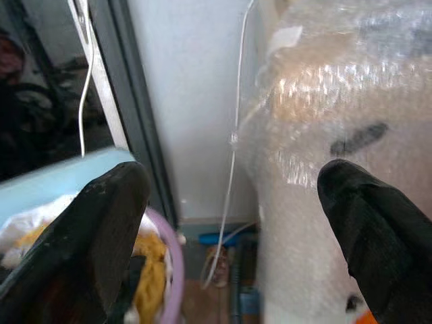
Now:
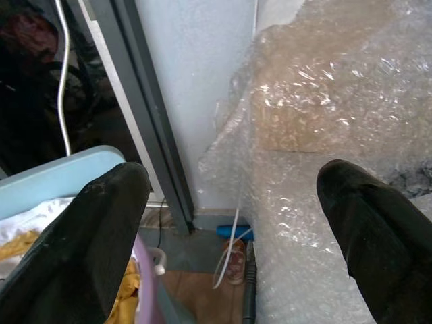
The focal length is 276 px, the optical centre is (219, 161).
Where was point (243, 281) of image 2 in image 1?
[227, 283]
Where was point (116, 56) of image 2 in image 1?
[114, 75]
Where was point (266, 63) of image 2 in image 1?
[282, 68]
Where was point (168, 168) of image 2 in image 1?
[155, 179]
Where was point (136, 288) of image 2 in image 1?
[162, 255]
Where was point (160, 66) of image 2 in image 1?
[152, 85]
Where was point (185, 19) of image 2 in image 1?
[177, 45]
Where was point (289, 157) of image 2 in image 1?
[296, 126]
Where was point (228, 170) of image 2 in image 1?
[252, 141]
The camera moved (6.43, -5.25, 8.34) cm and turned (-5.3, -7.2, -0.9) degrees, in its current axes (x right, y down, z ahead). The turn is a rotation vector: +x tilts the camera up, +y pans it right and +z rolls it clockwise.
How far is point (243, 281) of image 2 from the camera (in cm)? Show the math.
In image 1: (227, 283)
Lens distortion: small
With the camera's turn undone = (227, 283) rotated by (5.3, 7.2, 0.9) degrees = (259, 255)
Parallax in y = 255 - 281 = -26 px
Pixels from centre = 255 - 161 = 94 px
Depth = (focal length × move down - pixels from centre × move ahead) / parallax = (276 × (-5.25) - 94 × 8.34) / (-26) = (-1449 - 783.96) / (-26) = -2232.96 / (-26) = 85.9 cm
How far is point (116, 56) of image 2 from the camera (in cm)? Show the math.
In image 1: (114, 75)
Lens distortion: small
With the camera's turn undone = (114, 75) rotated by (5.3, 7.2, 0.9) degrees = (151, 49)
Parallax in x = 151 - 116 = 35 px
Pixels from centre = 151 - 219 = -68 px
Depth = (focal length × move right - pixels from centre × move ahead) / parallax = (276 × 6.43 - (-68) × 8.34) / 35 = (1774.68 - (-567.12)) / 35 = 2341.8 / 35 = 66.9 cm
